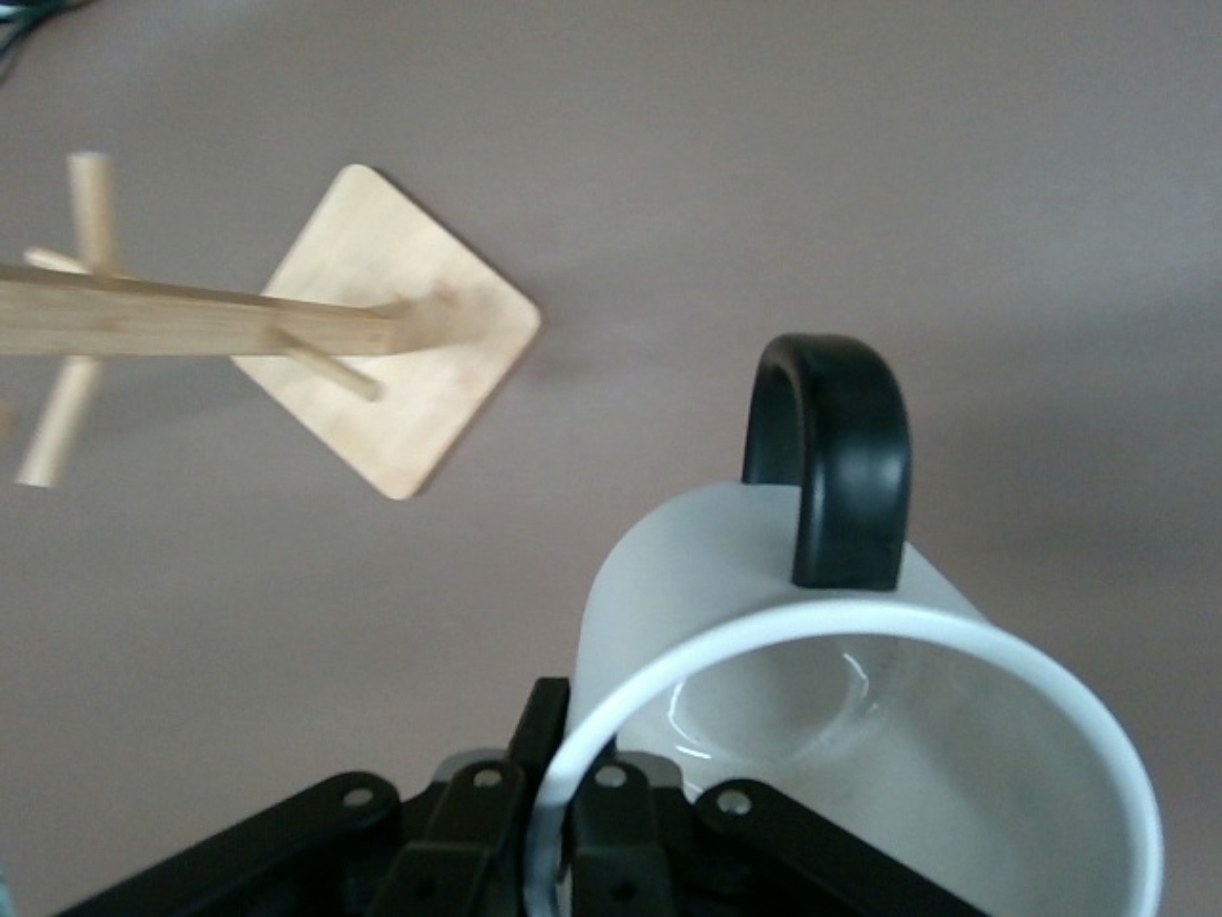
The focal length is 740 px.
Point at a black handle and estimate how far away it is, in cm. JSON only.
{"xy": [831, 461], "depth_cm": 10.8}
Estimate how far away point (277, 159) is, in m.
0.483
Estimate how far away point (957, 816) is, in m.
0.153
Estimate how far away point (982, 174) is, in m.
0.412
